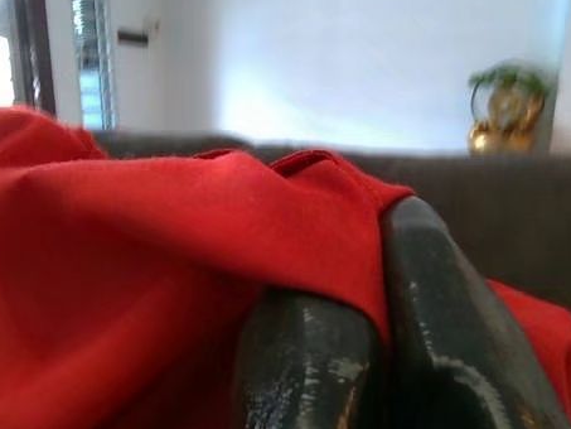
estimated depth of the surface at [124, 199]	7.2 cm.
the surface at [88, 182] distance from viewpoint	7.8 cm.
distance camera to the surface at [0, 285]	9.3 cm.
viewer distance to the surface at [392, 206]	8.1 cm.
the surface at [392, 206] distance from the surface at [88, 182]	4.8 cm.
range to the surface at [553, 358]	8.4 cm.
